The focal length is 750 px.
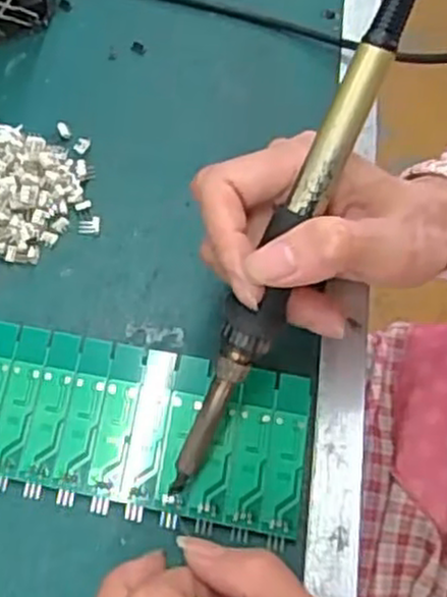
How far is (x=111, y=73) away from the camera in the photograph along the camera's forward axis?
0.402m

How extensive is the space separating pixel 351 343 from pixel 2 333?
0.506 ft

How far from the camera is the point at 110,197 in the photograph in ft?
1.199

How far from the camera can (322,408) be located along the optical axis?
1.081 ft

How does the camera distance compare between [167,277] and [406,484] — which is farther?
[406,484]

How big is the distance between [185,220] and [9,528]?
16.2 cm

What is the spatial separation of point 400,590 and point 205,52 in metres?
0.318

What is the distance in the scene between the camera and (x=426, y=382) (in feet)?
1.609

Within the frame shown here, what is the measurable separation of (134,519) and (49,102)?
21.7cm

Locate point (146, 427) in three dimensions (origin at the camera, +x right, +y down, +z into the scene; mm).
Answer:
(-33, 53, 312)

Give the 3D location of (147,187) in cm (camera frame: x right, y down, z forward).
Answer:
(-3.9, -5.6, 37.3)

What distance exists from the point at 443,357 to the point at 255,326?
0.263 m

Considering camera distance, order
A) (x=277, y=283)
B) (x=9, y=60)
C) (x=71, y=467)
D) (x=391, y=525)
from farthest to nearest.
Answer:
1. (x=391, y=525)
2. (x=9, y=60)
3. (x=71, y=467)
4. (x=277, y=283)

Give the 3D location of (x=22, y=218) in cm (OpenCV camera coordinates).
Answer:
(-9.5, -3.8, 34.5)

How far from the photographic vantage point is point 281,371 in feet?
1.061

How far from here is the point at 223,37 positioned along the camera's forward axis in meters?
0.418

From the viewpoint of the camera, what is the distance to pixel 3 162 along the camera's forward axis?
346 mm

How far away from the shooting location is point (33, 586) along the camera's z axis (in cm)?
29.4

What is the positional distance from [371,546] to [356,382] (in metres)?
0.170

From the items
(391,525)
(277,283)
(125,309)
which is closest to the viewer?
(277,283)

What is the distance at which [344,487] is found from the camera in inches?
12.53

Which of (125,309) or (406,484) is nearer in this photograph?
(125,309)
